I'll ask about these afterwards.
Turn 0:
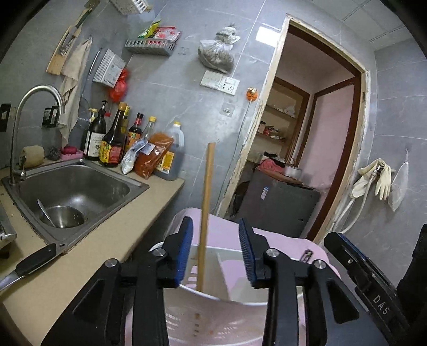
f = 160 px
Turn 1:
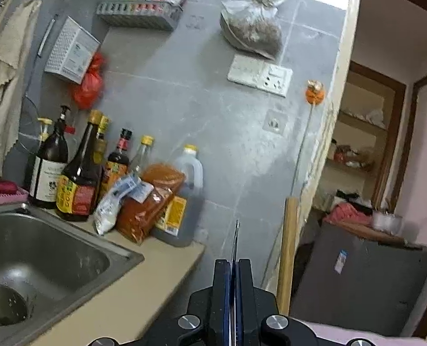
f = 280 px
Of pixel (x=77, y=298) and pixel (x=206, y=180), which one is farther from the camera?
Pixel (x=206, y=180).
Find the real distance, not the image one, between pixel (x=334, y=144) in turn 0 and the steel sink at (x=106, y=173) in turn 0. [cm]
167.0 centimeters.
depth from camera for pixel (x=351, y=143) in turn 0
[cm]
79.5 centimeters.
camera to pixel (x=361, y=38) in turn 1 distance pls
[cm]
180.2 centimeters.
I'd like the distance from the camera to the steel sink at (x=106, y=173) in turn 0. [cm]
51.5 centimeters.
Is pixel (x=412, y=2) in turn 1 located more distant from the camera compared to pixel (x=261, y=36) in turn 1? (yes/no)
Yes.
